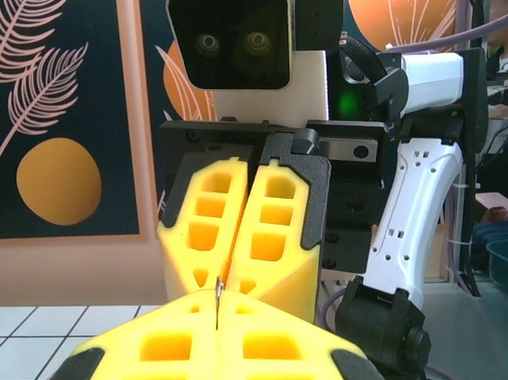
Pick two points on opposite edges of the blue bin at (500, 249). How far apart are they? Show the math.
Actual size ≈ 8.2 cm
Edge pixels: (499, 242), (499, 285)
Size in pixels = 285 - 242 = 43 px
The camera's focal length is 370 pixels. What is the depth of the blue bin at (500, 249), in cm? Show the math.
Distance = focal length × actual size / size in pixels = 370 × 8.2 / 43 = 70.6 cm
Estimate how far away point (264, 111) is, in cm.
16.2
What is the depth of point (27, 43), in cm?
69.2
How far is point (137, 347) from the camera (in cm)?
6.8
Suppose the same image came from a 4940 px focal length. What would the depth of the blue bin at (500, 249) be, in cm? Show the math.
Distance = focal length × actual size / size in pixels = 4940 × 8.2 / 43 = 942.0 cm
